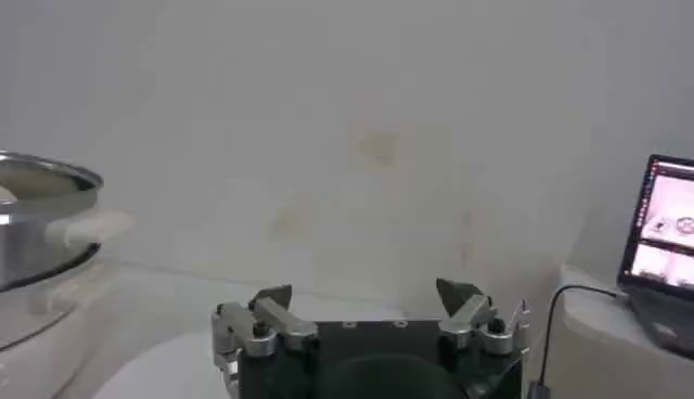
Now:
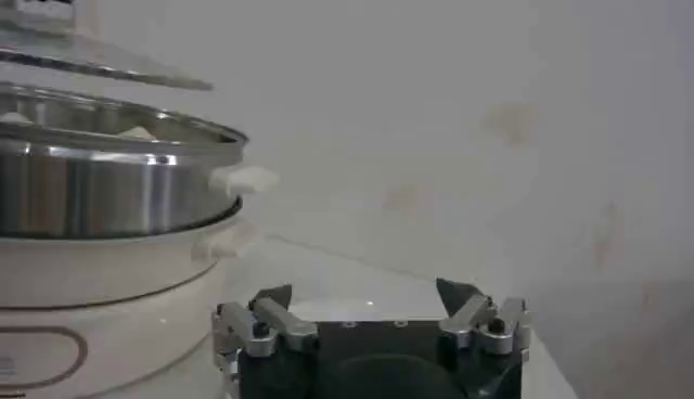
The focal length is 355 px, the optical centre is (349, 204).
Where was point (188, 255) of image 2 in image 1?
[25, 310]
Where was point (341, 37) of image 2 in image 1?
[211, 67]
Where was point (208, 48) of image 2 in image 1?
[68, 77]
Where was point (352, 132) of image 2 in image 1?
[232, 158]
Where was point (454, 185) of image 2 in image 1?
[333, 202]
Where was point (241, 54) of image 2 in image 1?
[107, 84]
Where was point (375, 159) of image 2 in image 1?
[257, 183]
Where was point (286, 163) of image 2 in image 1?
[168, 191]
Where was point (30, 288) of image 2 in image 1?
out of view
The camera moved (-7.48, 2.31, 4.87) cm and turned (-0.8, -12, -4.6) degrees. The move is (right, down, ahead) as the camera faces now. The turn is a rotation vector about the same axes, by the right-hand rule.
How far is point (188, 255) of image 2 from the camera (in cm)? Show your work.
Same point in image 1: (25, 310)
Lens distortion: small
Without the rotation = (25, 310) rotated by (0.8, 12, 4.6) degrees = (136, 270)
Disparity in x = 136 − 188 = -52 px
Pixels from centre = 136 − 349 = -213 px
Depth = (focal length × move right − pixels from centre × move ahead) ÷ disparity = (355 × (-7.48) − (-213) × 4.87) ÷ (-52) = (-2655.4 − (-1037.31)) ÷ (-52) = -1618.09 ÷ (-52) = 31.1 cm
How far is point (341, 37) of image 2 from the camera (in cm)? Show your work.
Same point in image 1: (211, 67)
Lens distortion: small
Without the rotation = (211, 67) rotated by (0.8, 12, 4.6) degrees = (301, 61)
Disparity in x = 301 − 341 = -40 px
Pixels from centre = 301 − 349 = -48 px
Depth = (focal length × move right − pixels from centre × move ahead) ÷ disparity = (355 × (-7.48) − (-48) × 4.87) ÷ (-40) = (-2655.4 − (-233.76)) ÷ (-40) = -2421.64 ÷ (-40) = 60.5 cm
